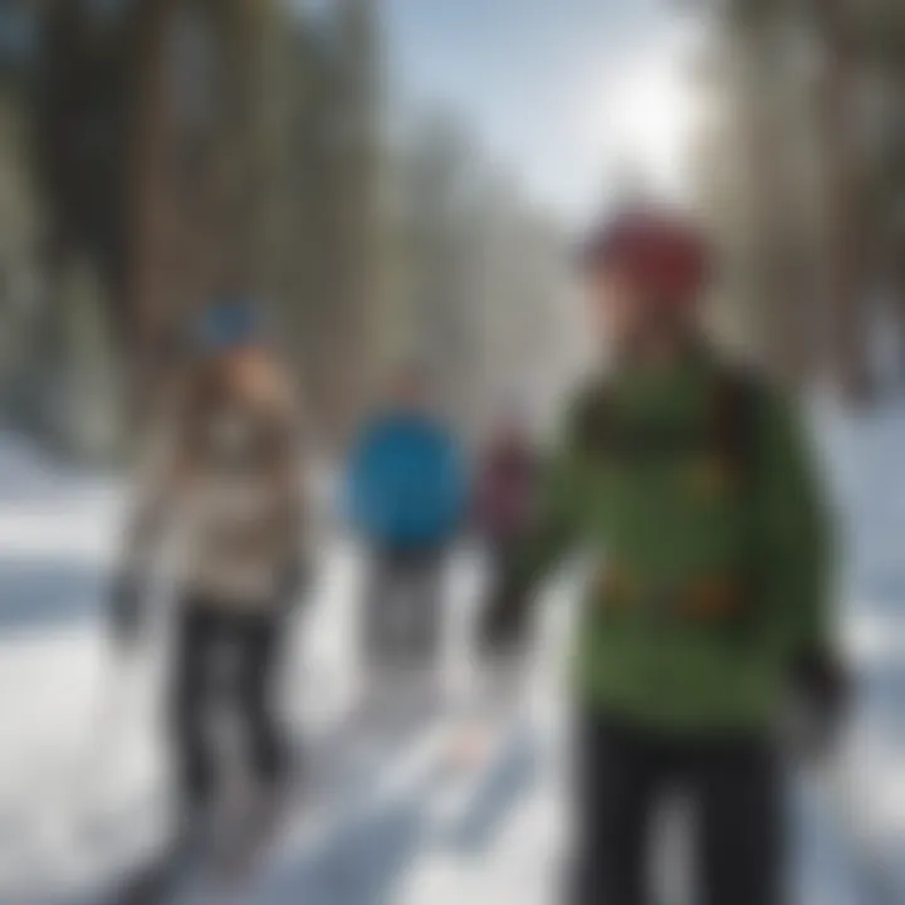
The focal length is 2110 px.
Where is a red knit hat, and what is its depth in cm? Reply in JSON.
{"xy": [652, 254], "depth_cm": 474.8}
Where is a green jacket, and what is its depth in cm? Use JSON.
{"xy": [684, 553], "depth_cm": 449.7}
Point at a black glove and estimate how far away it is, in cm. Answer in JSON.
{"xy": [817, 703], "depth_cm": 444.1}
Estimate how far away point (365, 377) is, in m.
5.314
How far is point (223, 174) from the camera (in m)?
5.523
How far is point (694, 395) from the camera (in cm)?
452.4
